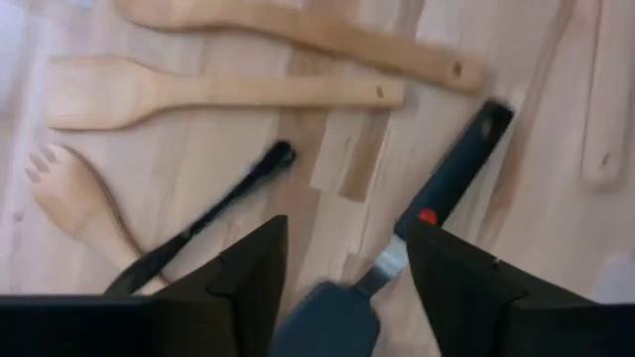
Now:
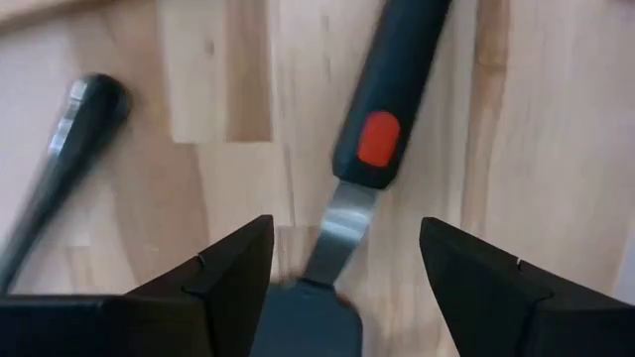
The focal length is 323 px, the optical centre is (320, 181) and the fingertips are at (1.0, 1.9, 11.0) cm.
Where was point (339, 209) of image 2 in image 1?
[389, 255]
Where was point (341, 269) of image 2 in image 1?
[378, 289]
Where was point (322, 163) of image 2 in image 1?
[387, 224]
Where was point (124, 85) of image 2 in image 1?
[295, 150]
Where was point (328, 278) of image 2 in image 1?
[368, 292]
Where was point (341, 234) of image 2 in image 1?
[384, 270]
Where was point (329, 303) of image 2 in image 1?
[364, 308]
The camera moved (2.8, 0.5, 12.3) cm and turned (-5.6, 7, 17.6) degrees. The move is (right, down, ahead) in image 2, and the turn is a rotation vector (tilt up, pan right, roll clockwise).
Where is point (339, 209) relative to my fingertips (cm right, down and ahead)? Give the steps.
In image 1: (389, 255)
Lens distortion: small
Without the rotation = (389, 255) rotated by (5.6, -7, -17.6) degrees = (362, 204)
Parallax in x = 362 − 339 = 23 px
Pixels from centre = 362 − 320 = 42 px
Depth = (focal length × move right − pixels from centre × move ahead) / parallax = (323 × 2.8 − 42 × 12.3) / 23 = (904.4 − 516.6) / 23 = 387.8 / 23 = 16.9 cm
Right of the camera = (x − centre x) × depth / focal length = (339 − 320) × 16.9 / 323 = 1.0 cm
Down from the camera = (y − centre y) × depth / focal length = (209 − 181) × 16.9 / 323 = 1.5 cm
From the fingertips = (right, down, depth) − fingertips = (1.0, 1.5, 16.9) − (1.0, 1.9, 11.0) = (0.0, -0.4, 5.9) cm
Between the fingers? no
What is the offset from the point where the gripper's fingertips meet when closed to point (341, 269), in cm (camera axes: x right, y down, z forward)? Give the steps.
In image 1: (378, 289)
Lens distortion: small
Without the rotation = (378, 289) rotated by (5.6, -7, -17.6) degrees = (361, 238)
Parallax in y = 238 − 269 = -31 px
Pixels from centre = 238 − 181 = 57 px
Depth = (focal length × move down − pixels from centre × move ahead) / parallax = (323 × 0.5 − 57 × 12.3) / (-31) = (161.5 − 701.1) / (-31) = -539.6 / (-31) = 17.4 cm
Right of the camera = (x − centre x) × depth / focal length = (341 − 320) × 17.4 / 323 = 1.1 cm
Down from the camera = (y − centre y) × depth / focal length = (269 − 181) × 17.4 / 323 = 4.7 cm
From the fingertips = (right, down, depth) − fingertips = (1.1, 4.7, 17.4) − (1.0, 1.9, 11.0) = (0.1, 2.8, 6.4) cm
Between the fingers? no
